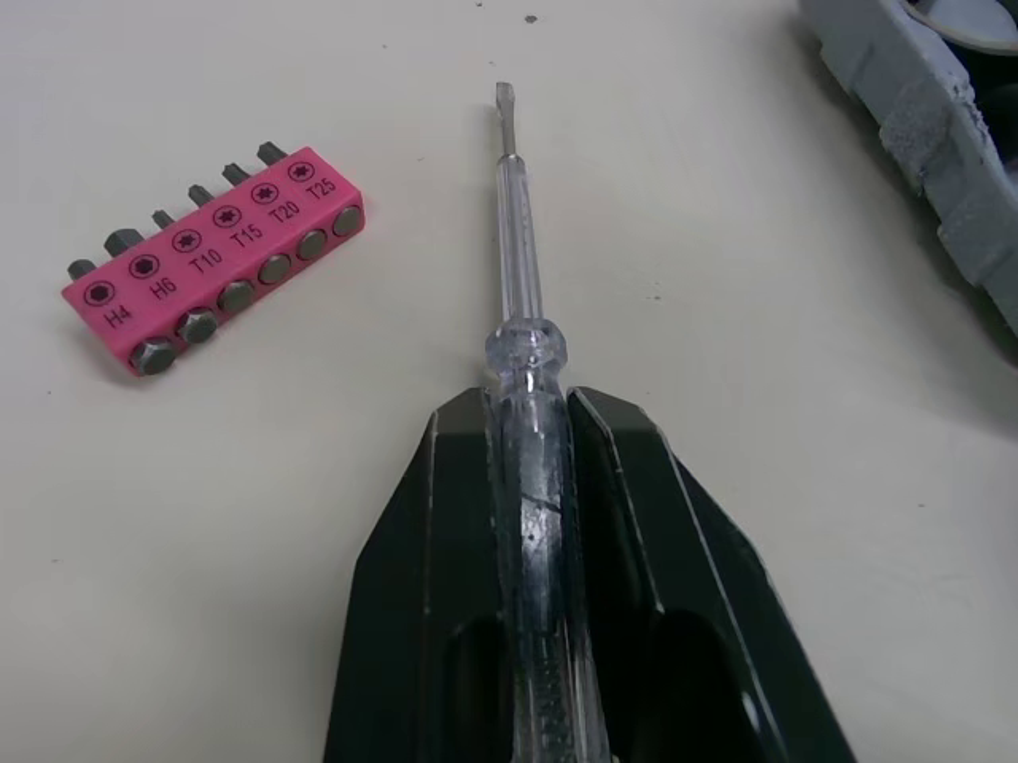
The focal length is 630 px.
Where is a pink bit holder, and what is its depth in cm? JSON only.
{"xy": [215, 256], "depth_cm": 11.7}
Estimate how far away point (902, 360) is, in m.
0.116
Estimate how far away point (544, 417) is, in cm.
9.1
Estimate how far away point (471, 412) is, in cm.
8.3
